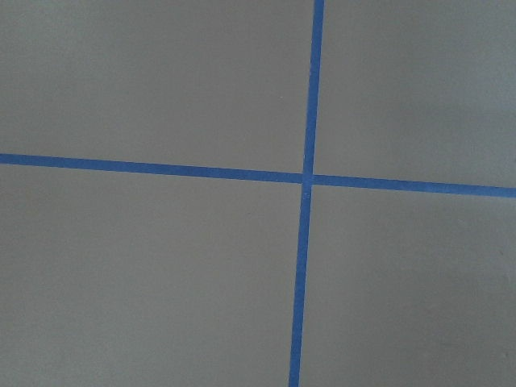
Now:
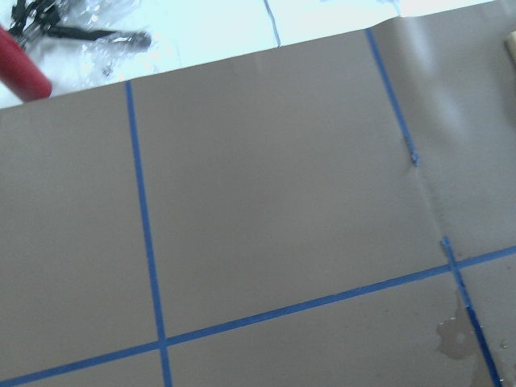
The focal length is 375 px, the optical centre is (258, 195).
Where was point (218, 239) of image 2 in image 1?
[414, 69]
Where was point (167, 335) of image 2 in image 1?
[315, 171]
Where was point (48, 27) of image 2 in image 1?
out of view
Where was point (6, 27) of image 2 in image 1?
out of view
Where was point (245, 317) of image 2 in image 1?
[420, 180]
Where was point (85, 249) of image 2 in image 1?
[232, 25]
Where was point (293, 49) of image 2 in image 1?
out of view
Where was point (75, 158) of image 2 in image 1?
out of view
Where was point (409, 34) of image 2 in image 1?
out of view
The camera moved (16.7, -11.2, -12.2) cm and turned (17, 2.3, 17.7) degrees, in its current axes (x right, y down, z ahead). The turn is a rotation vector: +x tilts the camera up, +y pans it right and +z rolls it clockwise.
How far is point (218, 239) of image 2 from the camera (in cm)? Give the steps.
Same point in image 1: (414, 69)
Lens distortion: small
With the camera's turn undone = (414, 69) rotated by (-17, -2.3, -17.7) degrees = (362, 149)
Shift in x = 362 - 218 = 144 px
Pixels from centre = 362 - 258 = 104 px
Depth = (focal length * move right - pixels from centre * move ahead) / shift = (375 * 16.7 - 104 * (-12.2)) / 144 = (6262.5 - (-1268.8)) / 144 = 7531.3 / 144 = 52.3 cm
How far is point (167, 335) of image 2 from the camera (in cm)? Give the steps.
Same point in image 1: (315, 171)
Lens distortion: small
With the camera's turn undone = (315, 171) rotated by (-17, -2.3, -17.7) degrees = (308, 268)
Shift in x = 308 - 167 = 141 px
Pixels from centre = 308 - 258 = 50 px
Depth = (focal length * move right - pixels from centre * move ahead) / shift = (375 * 16.7 - 50 * (-12.2)) / 141 = (6262.5 - (-610)) / 141 = 6872.5 / 141 = 48.7 cm
